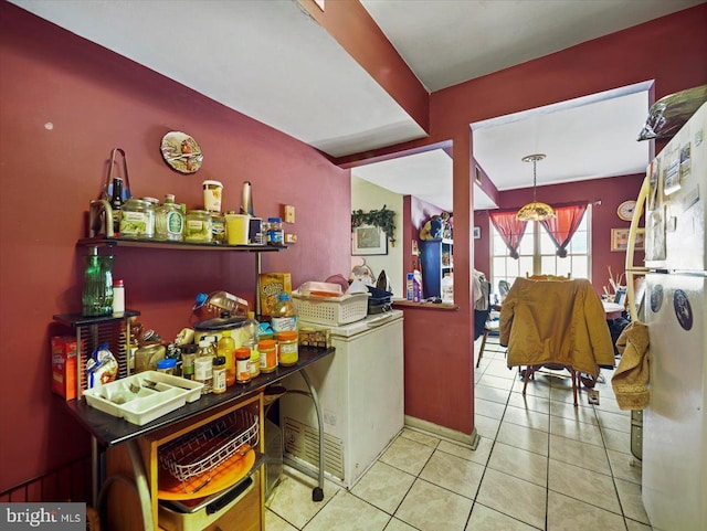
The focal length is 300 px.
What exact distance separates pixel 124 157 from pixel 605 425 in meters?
3.40

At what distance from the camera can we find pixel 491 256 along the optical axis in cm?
558

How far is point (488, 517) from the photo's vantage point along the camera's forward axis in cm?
140

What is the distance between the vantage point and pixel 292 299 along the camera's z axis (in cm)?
183

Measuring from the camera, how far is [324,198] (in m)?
2.35

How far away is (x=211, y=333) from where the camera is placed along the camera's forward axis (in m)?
1.22

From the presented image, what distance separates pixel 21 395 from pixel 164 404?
58 centimetres

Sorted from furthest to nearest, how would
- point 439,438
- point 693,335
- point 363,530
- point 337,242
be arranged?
point 337,242, point 439,438, point 363,530, point 693,335

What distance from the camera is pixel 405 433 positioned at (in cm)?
212

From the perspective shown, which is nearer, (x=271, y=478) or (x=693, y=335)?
(x=693, y=335)

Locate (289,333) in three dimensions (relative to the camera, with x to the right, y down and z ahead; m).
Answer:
(-0.30, 0.32, 1.40)

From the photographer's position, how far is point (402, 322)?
2.16 metres

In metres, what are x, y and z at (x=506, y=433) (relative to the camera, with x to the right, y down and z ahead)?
(1.09, 1.19, 2.10)

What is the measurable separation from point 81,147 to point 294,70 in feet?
3.02

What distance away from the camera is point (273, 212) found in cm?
195

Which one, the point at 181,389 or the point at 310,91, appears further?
the point at 310,91

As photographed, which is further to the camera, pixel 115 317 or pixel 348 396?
pixel 348 396

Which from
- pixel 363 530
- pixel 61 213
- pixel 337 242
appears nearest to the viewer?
pixel 61 213

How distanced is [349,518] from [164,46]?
2.23m

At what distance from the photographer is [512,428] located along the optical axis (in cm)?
216

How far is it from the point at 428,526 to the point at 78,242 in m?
1.91

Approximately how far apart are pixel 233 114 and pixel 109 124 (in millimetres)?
637

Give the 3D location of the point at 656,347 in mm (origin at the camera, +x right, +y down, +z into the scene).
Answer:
(1216, 328, 1188)
